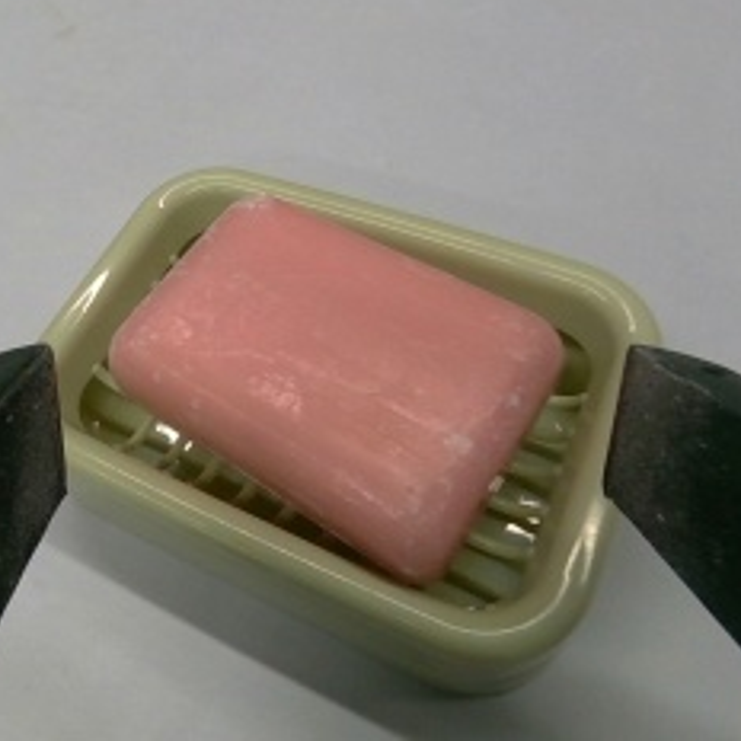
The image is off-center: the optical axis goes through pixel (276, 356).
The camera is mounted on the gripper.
Q: Estimate the camera-relative 3D coordinates of the pink soap bar. Units: centimetres. Axes: x right, y down, z forward.
A: (1.0, 0.1, 12.6)
